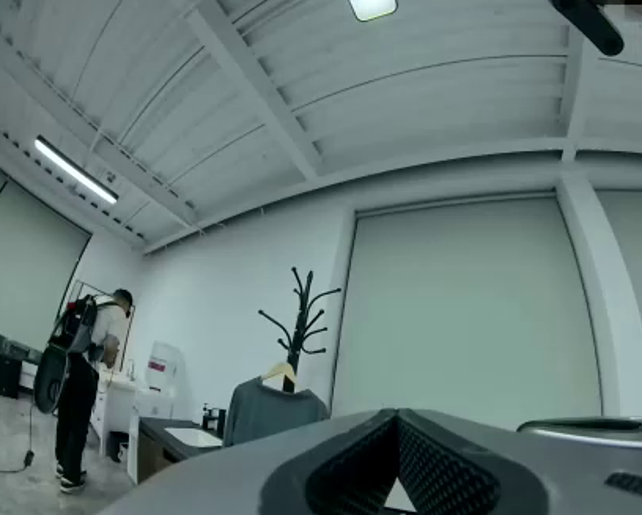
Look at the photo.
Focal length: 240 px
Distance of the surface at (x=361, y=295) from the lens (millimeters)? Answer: 1687 mm.
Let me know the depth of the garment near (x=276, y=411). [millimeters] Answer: 902 mm, roughly.
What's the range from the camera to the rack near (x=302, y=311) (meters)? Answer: 1.208 m from the camera.
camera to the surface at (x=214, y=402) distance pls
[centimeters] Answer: It's about 180.6 cm away.
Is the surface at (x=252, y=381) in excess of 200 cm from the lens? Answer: No
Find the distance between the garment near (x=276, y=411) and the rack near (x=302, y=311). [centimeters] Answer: Roughly 49.4 cm.
